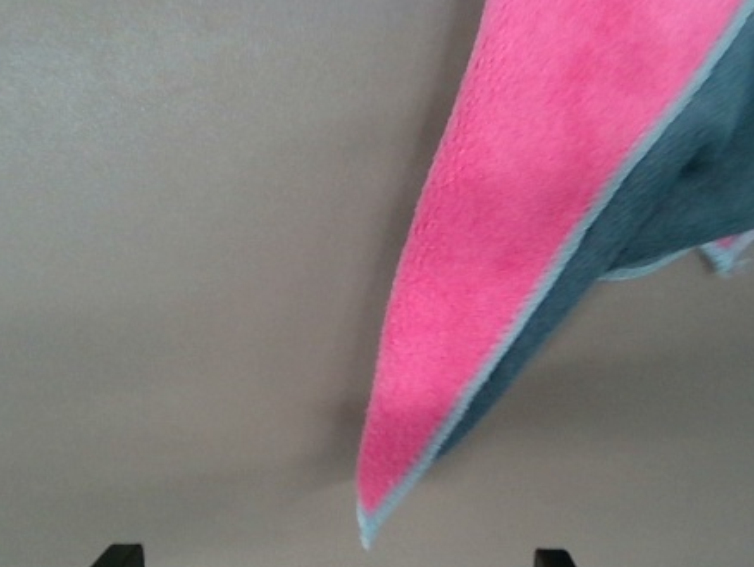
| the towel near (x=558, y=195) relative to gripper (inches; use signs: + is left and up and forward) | [-3, 4, 3] |
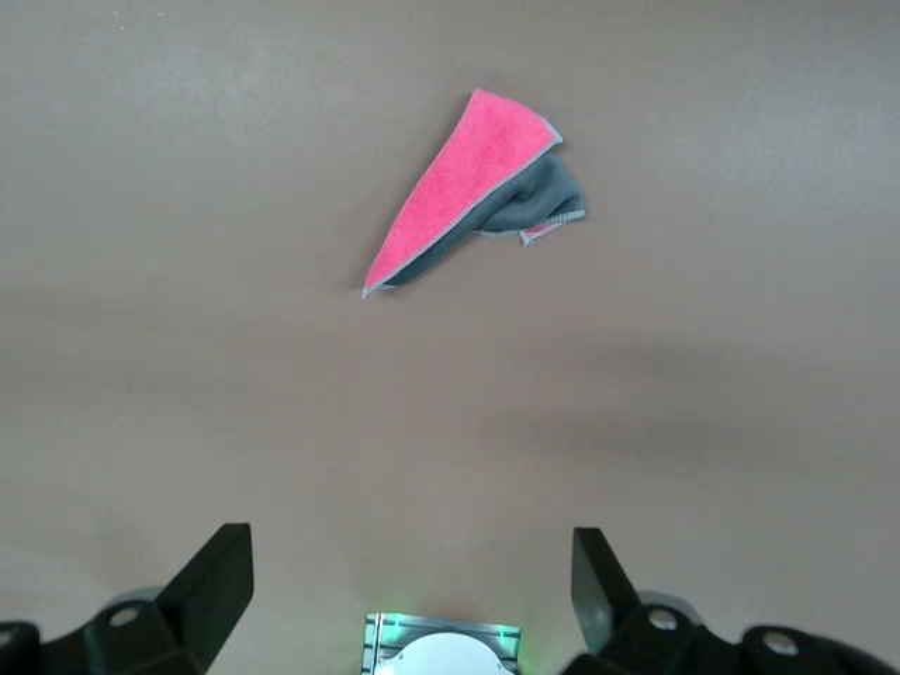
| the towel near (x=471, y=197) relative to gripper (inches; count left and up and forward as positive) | [-1, 6, 15] |
